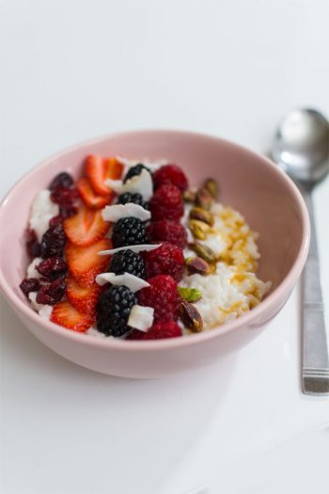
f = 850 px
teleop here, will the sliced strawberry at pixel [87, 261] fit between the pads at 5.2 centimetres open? yep
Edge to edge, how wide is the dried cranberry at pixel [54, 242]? 1.0 centimetres
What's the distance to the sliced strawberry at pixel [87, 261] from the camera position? 38.3 centimetres
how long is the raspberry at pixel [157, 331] 2.2 centimetres
